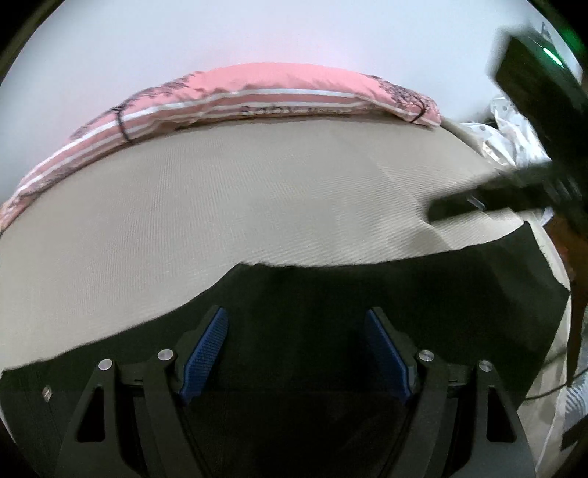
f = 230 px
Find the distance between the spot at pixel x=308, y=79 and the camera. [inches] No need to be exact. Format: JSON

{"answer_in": 11}

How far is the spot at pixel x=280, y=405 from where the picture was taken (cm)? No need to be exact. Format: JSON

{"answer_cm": 11}

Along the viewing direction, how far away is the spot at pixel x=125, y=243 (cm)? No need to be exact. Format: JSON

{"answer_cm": 17}

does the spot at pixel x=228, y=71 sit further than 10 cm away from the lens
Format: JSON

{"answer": true}

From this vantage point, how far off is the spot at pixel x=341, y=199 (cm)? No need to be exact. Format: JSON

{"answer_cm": 23}

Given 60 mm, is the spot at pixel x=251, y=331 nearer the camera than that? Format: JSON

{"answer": false}

